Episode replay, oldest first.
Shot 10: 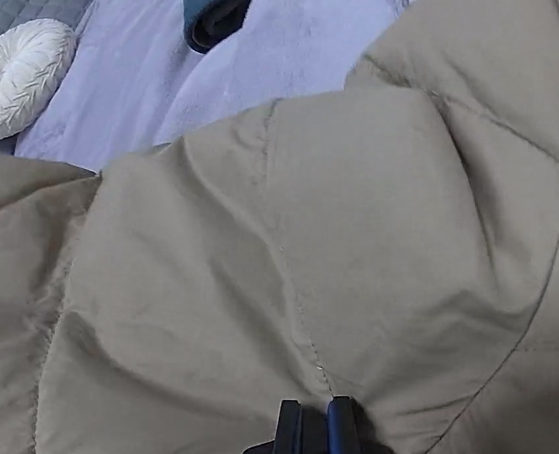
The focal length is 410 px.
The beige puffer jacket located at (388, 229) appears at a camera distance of 4 inches.
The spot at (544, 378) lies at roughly 3 inches from the camera.
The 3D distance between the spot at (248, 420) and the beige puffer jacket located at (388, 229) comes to 3 inches.
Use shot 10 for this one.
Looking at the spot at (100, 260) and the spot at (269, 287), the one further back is the spot at (100, 260).
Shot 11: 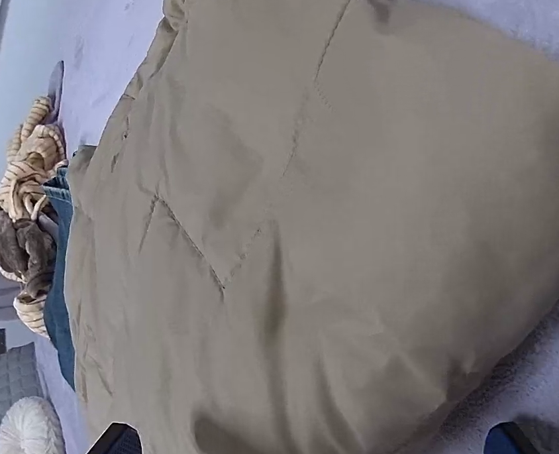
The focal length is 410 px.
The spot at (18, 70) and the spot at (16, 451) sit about 60 inches from each other.
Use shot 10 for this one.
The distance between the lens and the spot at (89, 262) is 7 inches.
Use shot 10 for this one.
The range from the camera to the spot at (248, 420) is 4 inches.
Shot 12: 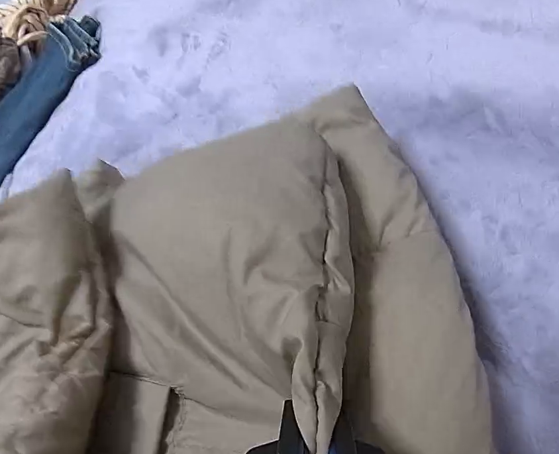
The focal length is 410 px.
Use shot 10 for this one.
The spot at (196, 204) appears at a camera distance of 6 inches.
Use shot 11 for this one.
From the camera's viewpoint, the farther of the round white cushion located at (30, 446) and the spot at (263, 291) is the round white cushion located at (30, 446).
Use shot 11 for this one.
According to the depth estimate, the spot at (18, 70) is 56 inches from the camera.
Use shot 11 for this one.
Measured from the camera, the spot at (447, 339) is 3 inches away.
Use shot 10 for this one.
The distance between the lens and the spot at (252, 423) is 4 inches.
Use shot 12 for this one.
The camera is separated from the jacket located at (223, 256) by 6 inches.
